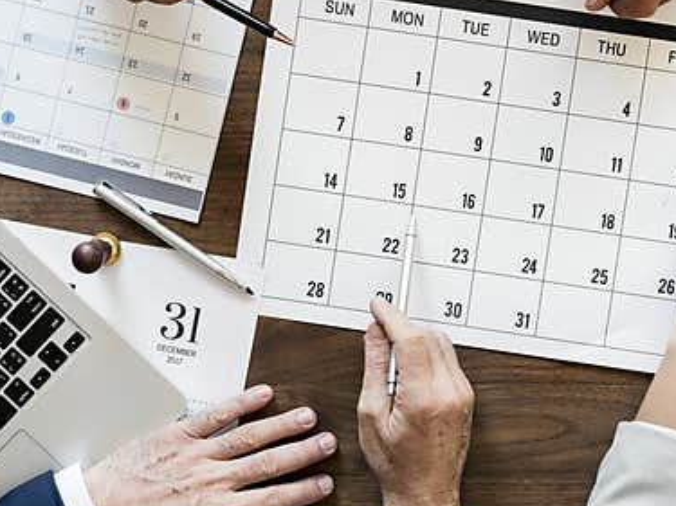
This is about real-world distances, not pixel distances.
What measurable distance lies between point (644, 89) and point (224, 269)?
0.51 m

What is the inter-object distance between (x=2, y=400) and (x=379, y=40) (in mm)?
574

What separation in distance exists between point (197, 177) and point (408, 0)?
310mm

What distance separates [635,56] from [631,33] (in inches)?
1.1

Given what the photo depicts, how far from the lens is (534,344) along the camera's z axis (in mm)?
1505

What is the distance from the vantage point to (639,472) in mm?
1438

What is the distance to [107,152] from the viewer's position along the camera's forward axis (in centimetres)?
155

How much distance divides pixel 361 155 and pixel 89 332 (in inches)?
14.1

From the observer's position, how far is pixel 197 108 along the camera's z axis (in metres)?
1.54

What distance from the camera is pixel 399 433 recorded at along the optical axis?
1.47 m

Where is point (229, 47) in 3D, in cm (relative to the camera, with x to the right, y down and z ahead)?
(-12, -23, 153)

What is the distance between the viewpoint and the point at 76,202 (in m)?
1.56

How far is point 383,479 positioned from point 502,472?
0.14 metres

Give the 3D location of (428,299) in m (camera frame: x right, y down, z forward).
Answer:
(0.10, 0.05, 1.52)

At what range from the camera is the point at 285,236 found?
5.03 feet

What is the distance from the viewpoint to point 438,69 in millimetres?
1506

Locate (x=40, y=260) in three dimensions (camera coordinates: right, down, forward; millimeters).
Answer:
(-330, 7, 1550)

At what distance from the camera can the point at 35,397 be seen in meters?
1.53
